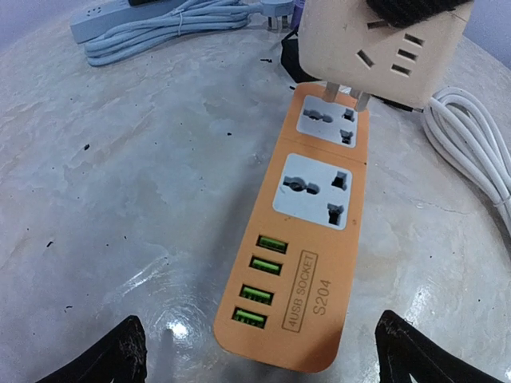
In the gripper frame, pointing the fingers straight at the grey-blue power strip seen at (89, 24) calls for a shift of 18 cm to the left and 15 cm up.
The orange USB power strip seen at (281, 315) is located 1 cm from the end effector's fingertips.
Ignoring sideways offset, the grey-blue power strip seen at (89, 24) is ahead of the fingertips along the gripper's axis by 23 cm.
